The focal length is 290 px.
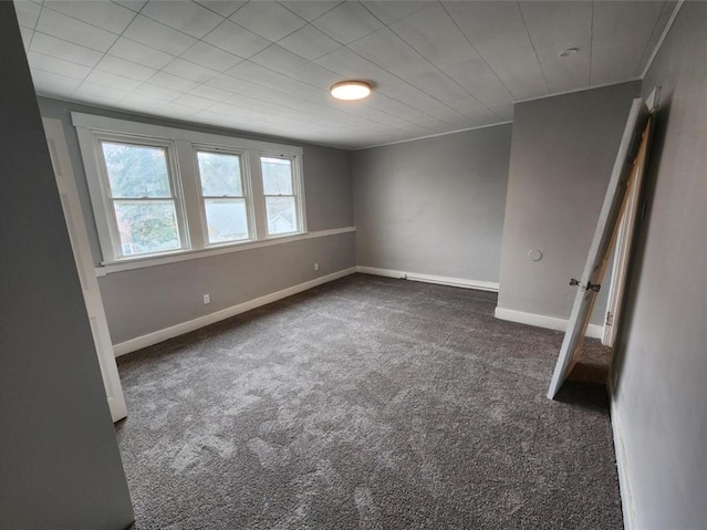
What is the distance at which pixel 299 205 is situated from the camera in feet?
15.7

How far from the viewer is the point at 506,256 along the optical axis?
3341 mm

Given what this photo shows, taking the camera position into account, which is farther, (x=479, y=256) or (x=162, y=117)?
(x=479, y=256)

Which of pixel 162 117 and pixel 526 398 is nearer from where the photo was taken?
pixel 526 398

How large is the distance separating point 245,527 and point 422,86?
3.15m

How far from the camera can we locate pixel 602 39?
5.95 feet

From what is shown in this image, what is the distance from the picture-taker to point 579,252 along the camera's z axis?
9.55ft

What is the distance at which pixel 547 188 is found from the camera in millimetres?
2964

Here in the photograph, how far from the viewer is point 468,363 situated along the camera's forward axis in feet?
8.41

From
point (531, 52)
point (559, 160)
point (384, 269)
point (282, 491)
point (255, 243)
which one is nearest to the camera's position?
point (282, 491)

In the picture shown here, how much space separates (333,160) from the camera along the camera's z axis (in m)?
5.25

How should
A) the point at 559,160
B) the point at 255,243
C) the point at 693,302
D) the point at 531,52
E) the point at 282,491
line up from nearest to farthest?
the point at 693,302 < the point at 282,491 < the point at 531,52 < the point at 559,160 < the point at 255,243

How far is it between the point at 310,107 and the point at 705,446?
3285 millimetres

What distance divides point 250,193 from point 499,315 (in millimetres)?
3583

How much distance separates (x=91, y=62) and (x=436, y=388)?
3261 millimetres

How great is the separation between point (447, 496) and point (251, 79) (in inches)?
115

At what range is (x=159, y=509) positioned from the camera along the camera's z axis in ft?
4.64

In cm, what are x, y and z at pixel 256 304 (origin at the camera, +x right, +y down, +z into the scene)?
(-140, 57, 420)

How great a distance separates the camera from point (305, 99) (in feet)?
8.80

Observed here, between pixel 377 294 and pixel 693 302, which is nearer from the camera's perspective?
pixel 693 302

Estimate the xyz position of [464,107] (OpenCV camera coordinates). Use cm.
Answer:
(120, -171, 316)

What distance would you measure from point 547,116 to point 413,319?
2522mm

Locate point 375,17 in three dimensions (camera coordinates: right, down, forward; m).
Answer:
(0.12, -1.29, 1.52)
